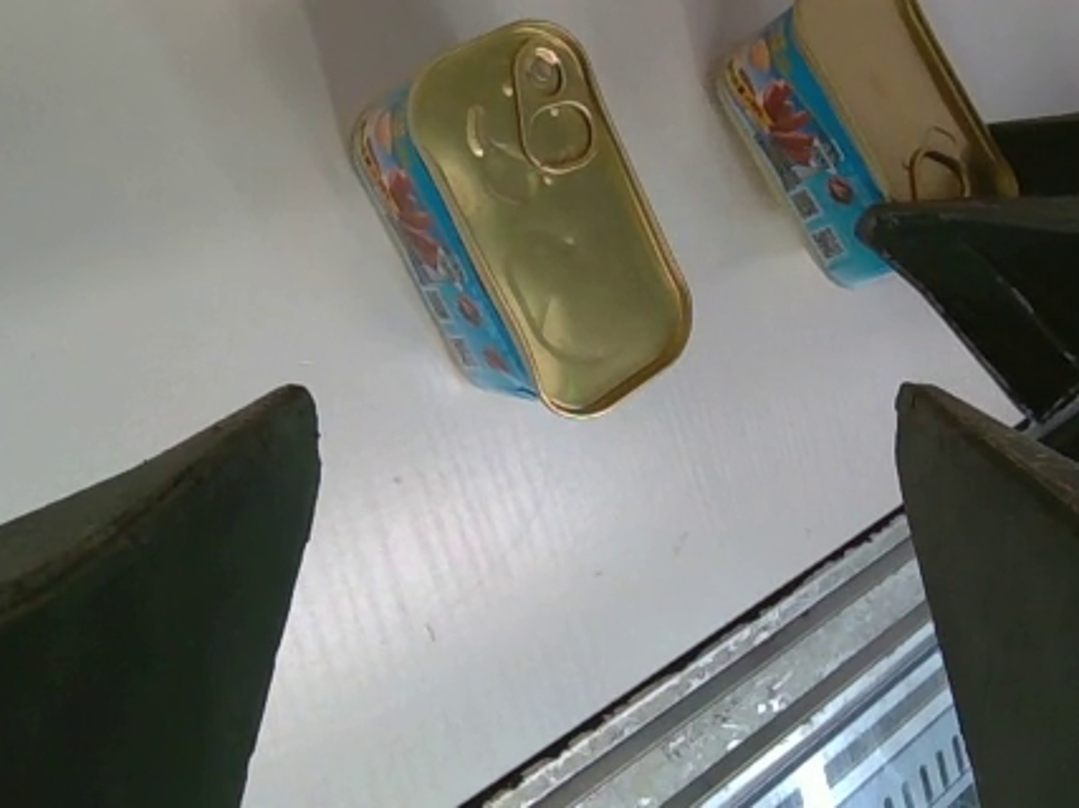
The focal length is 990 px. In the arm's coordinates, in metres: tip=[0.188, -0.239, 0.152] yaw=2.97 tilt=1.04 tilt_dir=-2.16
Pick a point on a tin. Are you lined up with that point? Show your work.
Tin: pixel (491, 162)
Spot straight below the gripper: (309, 374)
Offset right in the image ~ 0.030 m
Offset up in the image ~ 0.054 m
Image right, in the arm's axes = (cos(yaw), sin(yaw)) = (cos(2.97), sin(2.97)) = (-0.985, 0.171)
Image up, in the arm's axes = (-sin(yaw), cos(yaw)) = (-0.171, -0.985)
Move = offset right * image right + offset up * image up = 0.030 * (-0.985, 0.171) + 0.054 * (-0.171, -0.985) = (-0.039, -0.048) m
Goal = tip + move = (0.188, -0.239) + (-0.039, -0.048) = (0.149, -0.287) m
Length of the move = sqrt((-0.039)**2 + (-0.048)**2) = 0.062 m
Lined up (within 0.02 m)? 0.062 >= 0.02, so no
